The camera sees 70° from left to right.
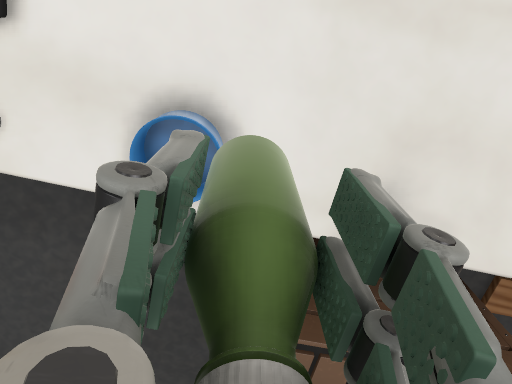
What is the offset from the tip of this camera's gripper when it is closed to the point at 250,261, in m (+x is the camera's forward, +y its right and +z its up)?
(-0.016, -0.004, -0.007)

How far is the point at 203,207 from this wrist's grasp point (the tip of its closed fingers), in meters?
0.034

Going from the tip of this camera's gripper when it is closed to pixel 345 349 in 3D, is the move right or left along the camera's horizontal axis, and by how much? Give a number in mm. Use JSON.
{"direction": "right", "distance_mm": 25}

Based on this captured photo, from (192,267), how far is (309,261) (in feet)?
0.134

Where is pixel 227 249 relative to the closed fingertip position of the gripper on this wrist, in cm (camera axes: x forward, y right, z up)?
(-1.1, -1.2, -0.5)

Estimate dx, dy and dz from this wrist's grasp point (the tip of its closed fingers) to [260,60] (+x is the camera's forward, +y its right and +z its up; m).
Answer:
(0.367, 0.004, 0.193)

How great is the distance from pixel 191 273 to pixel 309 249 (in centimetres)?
4.2

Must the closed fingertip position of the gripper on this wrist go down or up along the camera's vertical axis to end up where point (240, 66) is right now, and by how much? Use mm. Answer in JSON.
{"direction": "up", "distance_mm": 186}

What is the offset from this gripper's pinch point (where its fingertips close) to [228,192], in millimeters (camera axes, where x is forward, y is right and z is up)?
(18, -14, 14)

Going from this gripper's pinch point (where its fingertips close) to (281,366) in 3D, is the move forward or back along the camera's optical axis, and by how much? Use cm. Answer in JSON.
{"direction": "back", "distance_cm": 4.6}

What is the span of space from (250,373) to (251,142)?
0.147m

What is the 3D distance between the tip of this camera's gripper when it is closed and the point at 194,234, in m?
0.026

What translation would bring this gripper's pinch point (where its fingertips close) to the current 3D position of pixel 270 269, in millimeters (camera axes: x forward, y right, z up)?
(-17, 2, -10)

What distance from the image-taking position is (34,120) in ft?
1.714

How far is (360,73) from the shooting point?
0.504m

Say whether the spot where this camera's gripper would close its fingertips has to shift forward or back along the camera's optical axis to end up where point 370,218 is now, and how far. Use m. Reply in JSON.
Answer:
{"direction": "back", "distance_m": 0.022}

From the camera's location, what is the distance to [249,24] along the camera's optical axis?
478mm

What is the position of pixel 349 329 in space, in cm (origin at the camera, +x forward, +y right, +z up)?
(10.9, 2.8, -4.1)

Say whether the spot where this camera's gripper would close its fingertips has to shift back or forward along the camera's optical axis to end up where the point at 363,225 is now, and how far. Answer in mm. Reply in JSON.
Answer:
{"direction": "back", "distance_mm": 18}

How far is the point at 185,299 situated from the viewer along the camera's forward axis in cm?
160.9
